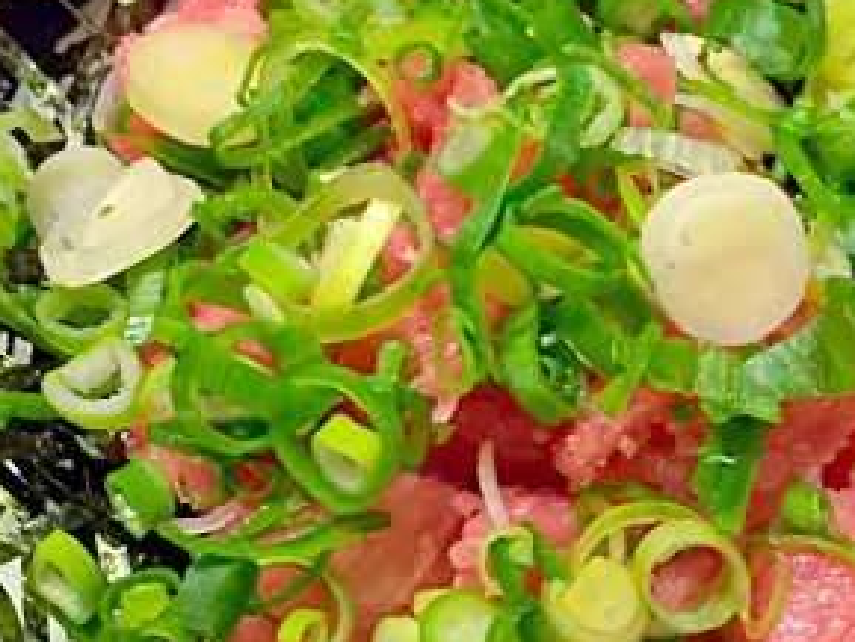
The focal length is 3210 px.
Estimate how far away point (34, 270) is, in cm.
29.8
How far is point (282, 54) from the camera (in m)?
0.28
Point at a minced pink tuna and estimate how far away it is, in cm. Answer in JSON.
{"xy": [486, 471], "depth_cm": 28.1}
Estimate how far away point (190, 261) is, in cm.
28.6
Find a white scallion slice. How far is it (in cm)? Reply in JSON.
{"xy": [726, 258], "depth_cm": 27.0}
